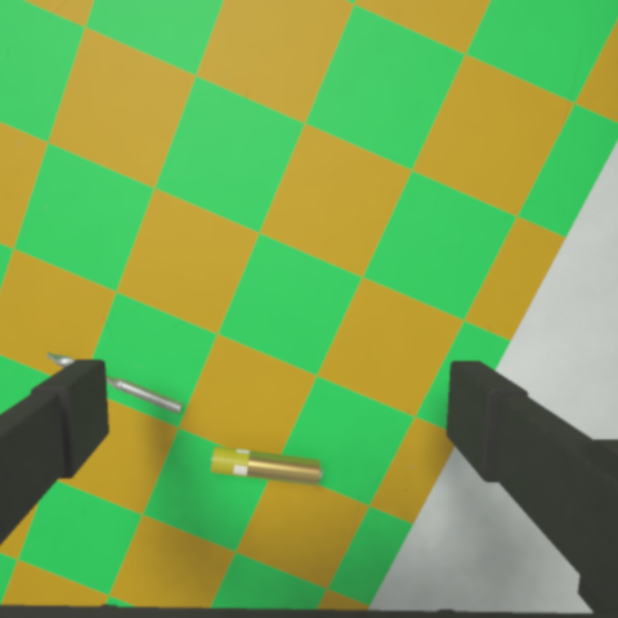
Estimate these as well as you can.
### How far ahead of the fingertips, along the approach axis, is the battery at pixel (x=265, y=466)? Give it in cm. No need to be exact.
The battery at pixel (x=265, y=466): 4 centimetres.

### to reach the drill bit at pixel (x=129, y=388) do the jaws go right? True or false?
False

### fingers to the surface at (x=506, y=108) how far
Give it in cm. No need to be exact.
Close to 14 centimetres.

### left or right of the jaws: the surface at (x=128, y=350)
Left, as far as I can tell.

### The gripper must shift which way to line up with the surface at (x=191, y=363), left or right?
The surface at (x=191, y=363)? left.

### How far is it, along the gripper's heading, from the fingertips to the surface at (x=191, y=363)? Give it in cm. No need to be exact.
5 centimetres in the pointing direction.

